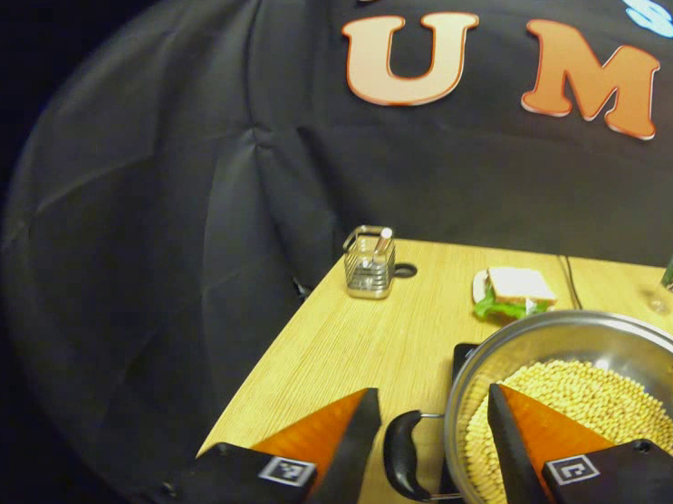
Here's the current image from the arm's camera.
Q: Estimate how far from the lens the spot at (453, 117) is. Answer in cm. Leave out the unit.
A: 55.0
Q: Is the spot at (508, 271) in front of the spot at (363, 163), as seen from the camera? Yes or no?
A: yes
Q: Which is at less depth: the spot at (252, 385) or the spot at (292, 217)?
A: spot at (252, 385)
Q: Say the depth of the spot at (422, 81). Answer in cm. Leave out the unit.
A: 54.2
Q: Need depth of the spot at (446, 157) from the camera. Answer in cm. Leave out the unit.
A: 60.2
